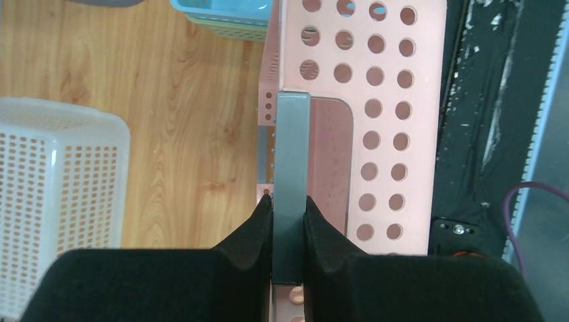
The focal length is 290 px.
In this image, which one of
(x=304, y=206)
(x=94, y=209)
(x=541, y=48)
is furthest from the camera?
(x=94, y=209)

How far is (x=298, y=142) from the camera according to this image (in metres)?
0.11

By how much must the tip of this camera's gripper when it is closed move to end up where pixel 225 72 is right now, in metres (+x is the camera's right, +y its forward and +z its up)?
(-0.099, 0.297, 0.160)

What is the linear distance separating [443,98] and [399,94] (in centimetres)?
33.3

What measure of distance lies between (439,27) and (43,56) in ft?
2.00

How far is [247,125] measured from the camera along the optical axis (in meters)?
0.45

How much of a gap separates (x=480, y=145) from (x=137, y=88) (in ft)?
1.73

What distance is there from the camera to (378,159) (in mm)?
135

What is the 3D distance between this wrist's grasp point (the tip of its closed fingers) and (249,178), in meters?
0.31

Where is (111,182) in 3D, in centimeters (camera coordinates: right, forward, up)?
(-28.8, 46.4, -2.9)

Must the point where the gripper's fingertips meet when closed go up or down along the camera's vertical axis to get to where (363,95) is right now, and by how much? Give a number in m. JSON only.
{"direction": "up", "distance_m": 0.049}

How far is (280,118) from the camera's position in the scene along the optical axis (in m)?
0.11

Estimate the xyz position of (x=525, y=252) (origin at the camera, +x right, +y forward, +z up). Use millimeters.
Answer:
(337, 409, -127)

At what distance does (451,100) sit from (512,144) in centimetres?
10.3

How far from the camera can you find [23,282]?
0.40 meters

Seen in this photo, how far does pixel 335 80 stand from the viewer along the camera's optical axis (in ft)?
0.42

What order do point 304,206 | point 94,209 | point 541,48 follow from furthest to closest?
point 94,209
point 541,48
point 304,206

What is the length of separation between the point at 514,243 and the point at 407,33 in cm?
41.7

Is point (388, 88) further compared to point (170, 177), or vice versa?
point (170, 177)

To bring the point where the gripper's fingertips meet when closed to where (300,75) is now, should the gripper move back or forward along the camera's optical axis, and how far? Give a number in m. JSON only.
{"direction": "back", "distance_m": 0.025}

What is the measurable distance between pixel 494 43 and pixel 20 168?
0.67 meters

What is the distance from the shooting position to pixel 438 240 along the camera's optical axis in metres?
0.42

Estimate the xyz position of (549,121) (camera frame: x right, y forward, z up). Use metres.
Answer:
(0.355, 0.391, 0.058)

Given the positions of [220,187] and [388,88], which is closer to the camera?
[388,88]

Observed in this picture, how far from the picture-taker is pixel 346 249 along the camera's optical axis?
8.2 centimetres

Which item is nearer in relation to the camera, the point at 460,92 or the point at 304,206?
the point at 304,206

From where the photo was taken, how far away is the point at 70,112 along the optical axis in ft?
1.54
